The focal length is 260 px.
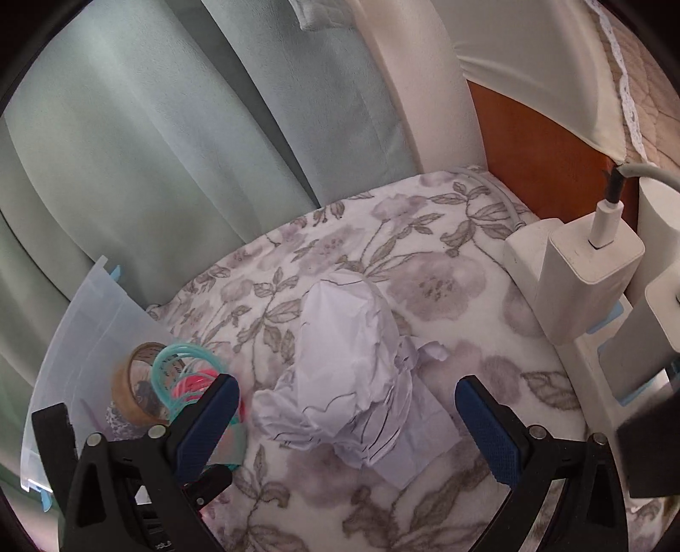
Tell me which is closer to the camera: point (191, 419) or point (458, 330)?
point (191, 419)

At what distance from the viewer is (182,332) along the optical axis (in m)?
0.323

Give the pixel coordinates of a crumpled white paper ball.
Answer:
(353, 382)

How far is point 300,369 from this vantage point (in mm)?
89

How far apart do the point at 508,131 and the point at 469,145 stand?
105 mm

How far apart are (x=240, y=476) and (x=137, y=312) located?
9.48 inches

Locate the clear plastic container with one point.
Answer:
[85, 340]

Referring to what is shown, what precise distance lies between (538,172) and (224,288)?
36.9 cm

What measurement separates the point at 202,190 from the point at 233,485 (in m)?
0.302

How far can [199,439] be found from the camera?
68 millimetres

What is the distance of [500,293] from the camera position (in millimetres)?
150

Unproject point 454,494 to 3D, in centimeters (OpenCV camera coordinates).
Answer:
(5.4, 9.7, 9.4)

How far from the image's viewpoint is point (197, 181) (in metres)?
0.244

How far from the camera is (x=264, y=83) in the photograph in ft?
0.566

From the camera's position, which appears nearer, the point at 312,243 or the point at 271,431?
the point at 271,431

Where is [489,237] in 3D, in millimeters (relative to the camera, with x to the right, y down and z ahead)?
(115, -49, 181)

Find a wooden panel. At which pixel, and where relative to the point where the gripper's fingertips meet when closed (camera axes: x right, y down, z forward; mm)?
[531,153], offset (140, -146, 6)

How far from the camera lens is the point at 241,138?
0.213m

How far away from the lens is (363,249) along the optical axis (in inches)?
9.47

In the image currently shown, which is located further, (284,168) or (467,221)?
(284,168)
